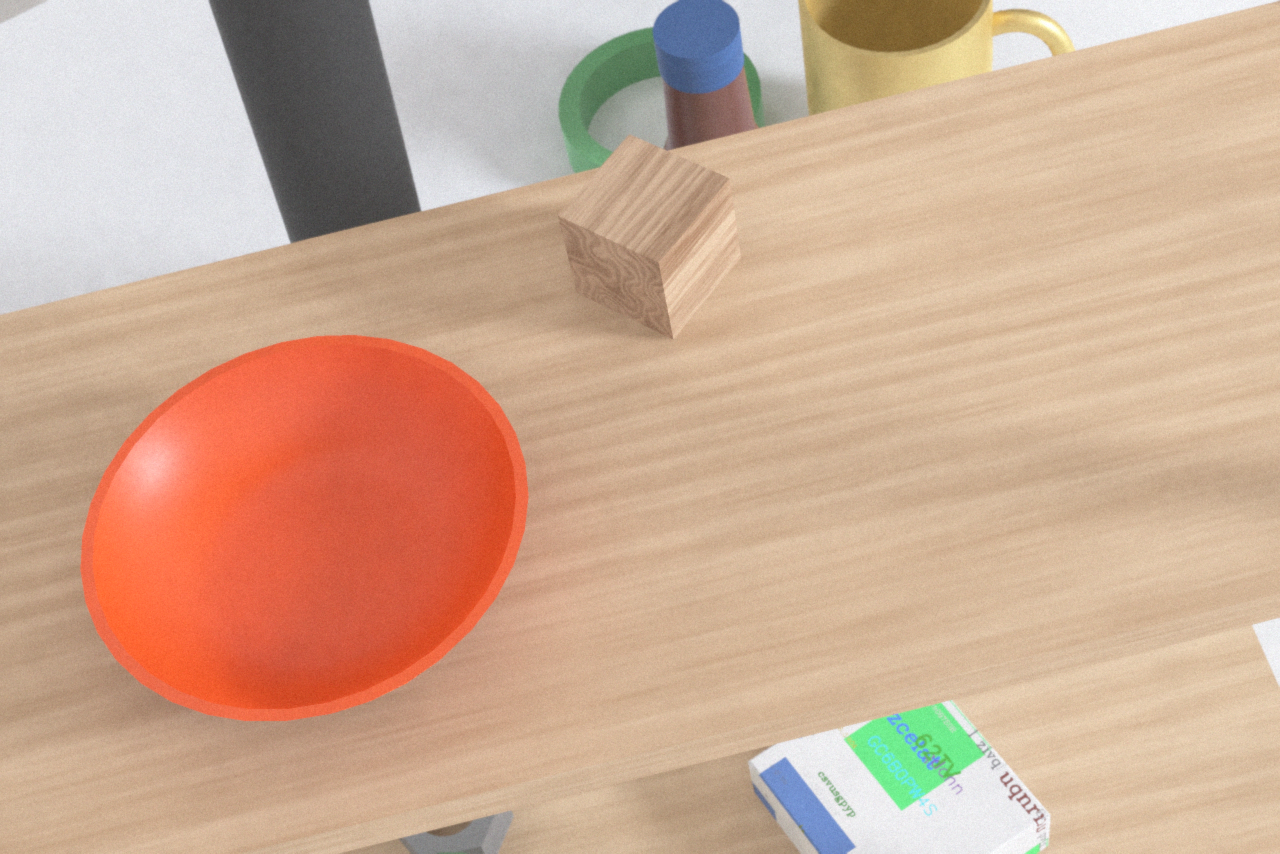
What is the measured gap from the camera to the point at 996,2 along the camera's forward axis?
1.04 metres

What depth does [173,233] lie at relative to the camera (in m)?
1.02

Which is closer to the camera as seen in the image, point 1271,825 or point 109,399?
point 109,399

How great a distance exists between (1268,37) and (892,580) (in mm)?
202

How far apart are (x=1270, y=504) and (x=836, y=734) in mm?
303

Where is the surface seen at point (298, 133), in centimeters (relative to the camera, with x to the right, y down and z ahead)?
(-10.8, -9.3, 67.3)

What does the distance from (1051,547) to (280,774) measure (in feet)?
0.62

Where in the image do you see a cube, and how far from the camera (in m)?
[651,235], 0.535 m

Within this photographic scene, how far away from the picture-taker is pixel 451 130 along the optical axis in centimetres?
103.8

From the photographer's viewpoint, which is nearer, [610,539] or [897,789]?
[610,539]

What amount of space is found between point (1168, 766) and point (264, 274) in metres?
0.40

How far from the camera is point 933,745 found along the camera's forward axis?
0.77m

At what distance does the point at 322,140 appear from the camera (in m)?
0.68

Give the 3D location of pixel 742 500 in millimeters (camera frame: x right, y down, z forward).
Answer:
(25, 18, 524)

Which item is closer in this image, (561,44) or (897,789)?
(897,789)

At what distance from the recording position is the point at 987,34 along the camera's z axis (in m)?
0.90

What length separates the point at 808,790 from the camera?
771 mm

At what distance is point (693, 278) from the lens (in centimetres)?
55.0
